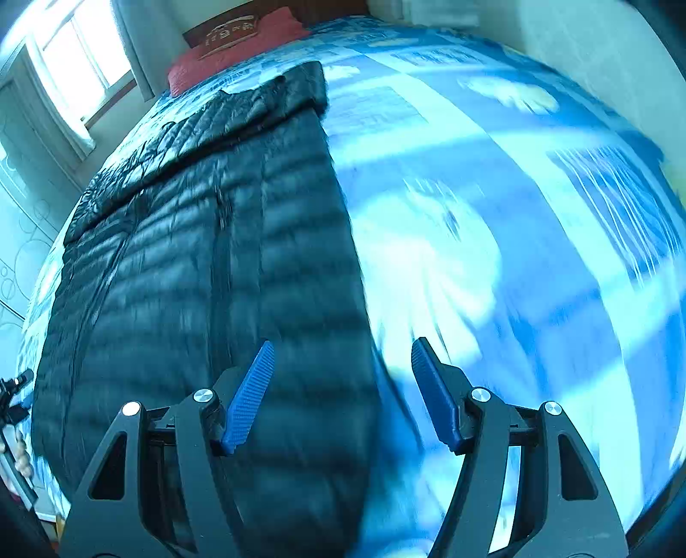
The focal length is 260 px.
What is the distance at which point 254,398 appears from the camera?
0.09 meters

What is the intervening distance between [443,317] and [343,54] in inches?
26.24

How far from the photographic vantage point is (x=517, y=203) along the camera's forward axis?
16.3 cm

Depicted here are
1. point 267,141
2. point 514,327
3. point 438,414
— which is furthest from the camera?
point 267,141

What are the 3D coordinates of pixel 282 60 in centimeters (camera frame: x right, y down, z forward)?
(-19.3, -68.2, 60.3)

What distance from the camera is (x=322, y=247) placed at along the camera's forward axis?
166 mm

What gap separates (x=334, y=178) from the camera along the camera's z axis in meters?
0.20

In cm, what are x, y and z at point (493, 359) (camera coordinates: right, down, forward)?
(8.0, 4.3, 12.1)

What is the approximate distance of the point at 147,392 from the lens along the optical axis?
0.466 ft

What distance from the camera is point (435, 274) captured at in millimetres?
154

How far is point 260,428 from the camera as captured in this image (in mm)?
118

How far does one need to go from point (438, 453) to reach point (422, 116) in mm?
301

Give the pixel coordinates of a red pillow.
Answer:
(232, 56)

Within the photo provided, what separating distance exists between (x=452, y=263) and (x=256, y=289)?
0.12 metres

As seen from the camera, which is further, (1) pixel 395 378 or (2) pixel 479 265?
(2) pixel 479 265

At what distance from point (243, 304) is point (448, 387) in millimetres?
130

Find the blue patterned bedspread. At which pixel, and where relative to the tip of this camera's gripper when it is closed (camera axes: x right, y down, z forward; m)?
(493, 215), offset (0.105, -0.081, 0.034)

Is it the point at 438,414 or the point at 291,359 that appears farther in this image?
the point at 291,359

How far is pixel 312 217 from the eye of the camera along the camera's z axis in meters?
0.18
